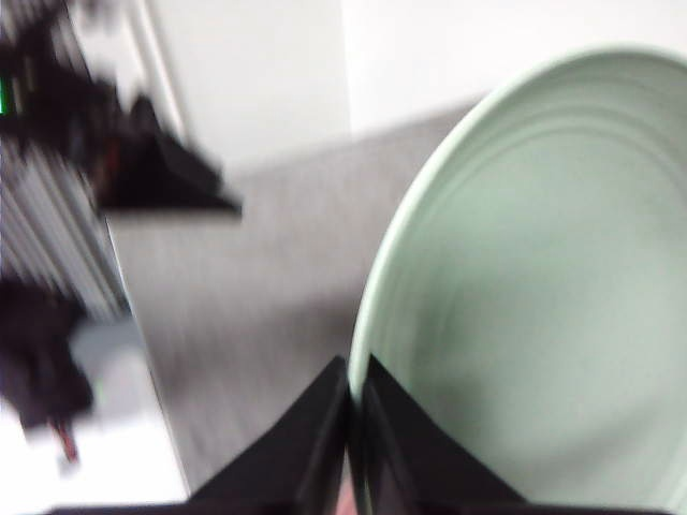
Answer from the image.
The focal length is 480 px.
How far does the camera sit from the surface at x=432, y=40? about 1.133 metres
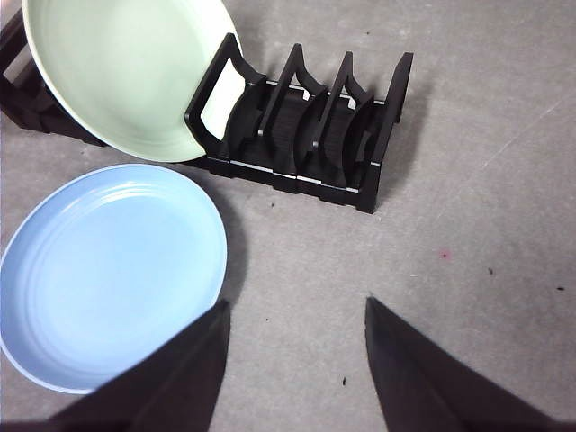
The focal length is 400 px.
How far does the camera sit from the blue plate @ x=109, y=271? about 0.361 metres
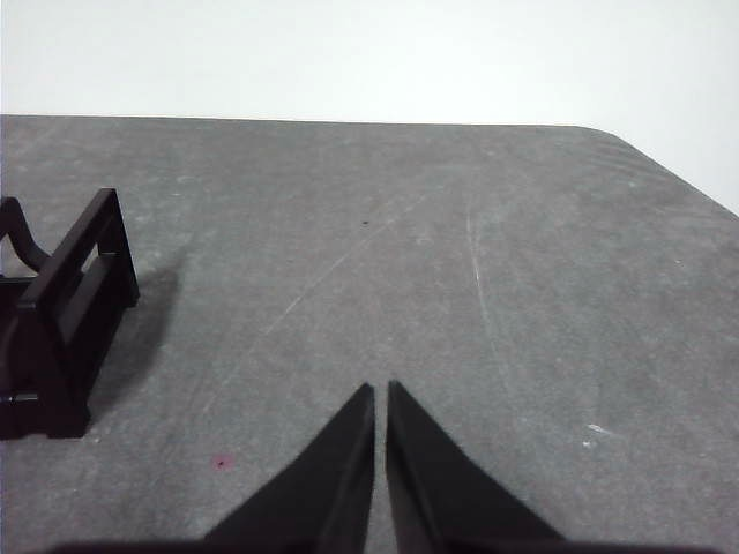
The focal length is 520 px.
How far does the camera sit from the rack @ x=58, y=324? about 0.231 metres
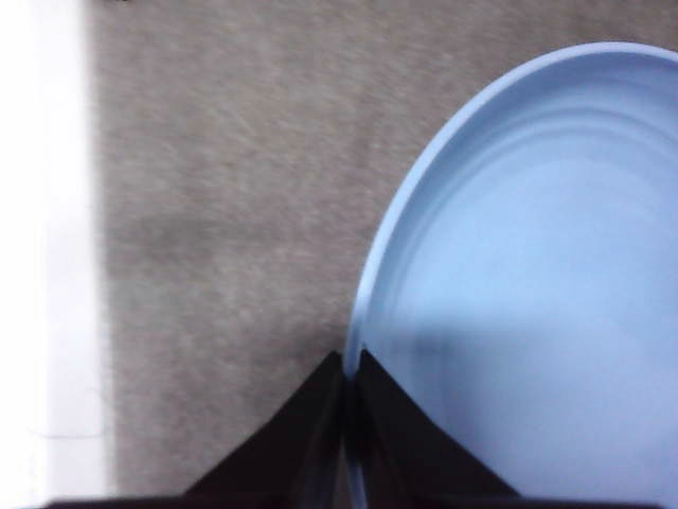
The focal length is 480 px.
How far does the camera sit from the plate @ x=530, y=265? about 0.153 metres
